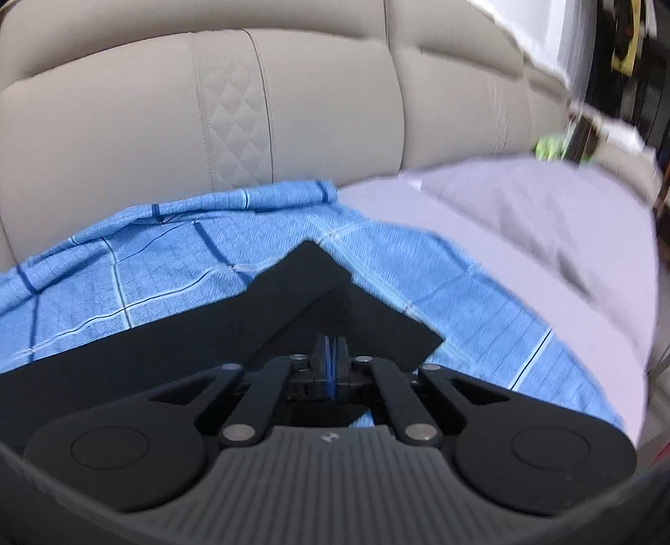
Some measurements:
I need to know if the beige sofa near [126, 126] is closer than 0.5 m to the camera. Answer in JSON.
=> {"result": true}
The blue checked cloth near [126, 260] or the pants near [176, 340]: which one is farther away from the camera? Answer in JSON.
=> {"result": "blue checked cloth"}
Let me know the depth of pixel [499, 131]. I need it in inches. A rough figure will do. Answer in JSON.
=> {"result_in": 27}
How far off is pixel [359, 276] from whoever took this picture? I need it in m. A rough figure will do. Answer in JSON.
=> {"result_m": 0.27}
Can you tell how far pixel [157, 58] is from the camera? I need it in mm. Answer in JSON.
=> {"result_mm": 270}
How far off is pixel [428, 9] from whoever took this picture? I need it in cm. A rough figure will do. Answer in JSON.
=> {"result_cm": 47}
